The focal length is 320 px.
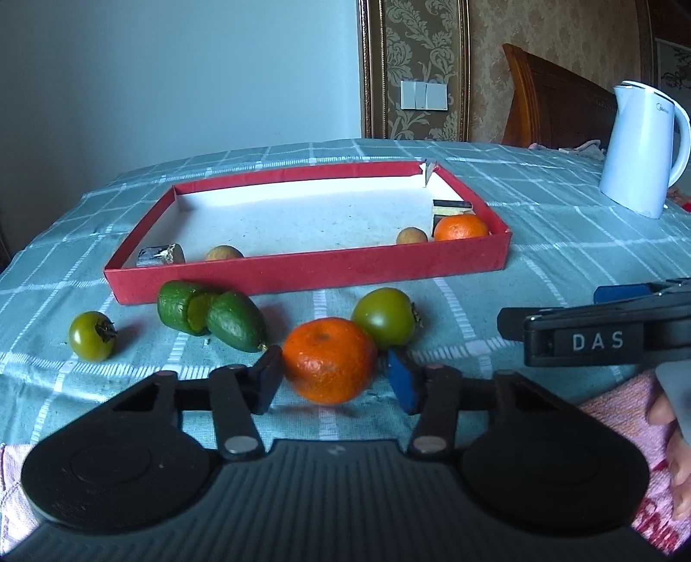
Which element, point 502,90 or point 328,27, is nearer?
point 328,27

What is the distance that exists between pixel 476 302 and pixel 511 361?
55mm

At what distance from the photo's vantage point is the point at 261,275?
0.208 meters

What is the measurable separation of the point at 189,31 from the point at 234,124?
1.022 ft

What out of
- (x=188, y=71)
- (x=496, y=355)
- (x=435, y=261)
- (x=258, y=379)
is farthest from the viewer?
(x=188, y=71)

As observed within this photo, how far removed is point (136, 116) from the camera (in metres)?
0.673

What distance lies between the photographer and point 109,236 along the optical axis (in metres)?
0.319

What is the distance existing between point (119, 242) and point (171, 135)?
58.8cm

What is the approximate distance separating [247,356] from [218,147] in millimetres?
796

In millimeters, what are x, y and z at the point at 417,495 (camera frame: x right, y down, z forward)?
(14, 39, 46)

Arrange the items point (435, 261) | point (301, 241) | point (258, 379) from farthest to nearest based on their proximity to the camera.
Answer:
point (301, 241) > point (435, 261) > point (258, 379)

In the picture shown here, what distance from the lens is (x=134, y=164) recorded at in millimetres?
737

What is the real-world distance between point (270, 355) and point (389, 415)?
0.063 m

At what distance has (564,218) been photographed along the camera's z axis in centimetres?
32.3

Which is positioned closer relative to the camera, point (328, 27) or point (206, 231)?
point (206, 231)

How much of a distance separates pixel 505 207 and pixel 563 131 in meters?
1.180

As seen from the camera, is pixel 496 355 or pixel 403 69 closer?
pixel 496 355

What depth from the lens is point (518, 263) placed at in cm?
24.2

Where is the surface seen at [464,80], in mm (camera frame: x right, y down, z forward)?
(423, -636, 860)

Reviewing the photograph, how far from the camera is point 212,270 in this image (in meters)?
0.200

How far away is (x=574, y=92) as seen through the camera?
1.006 m

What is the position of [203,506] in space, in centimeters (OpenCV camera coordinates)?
(-2.2, 3.9, 4.0)

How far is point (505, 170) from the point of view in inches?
19.13
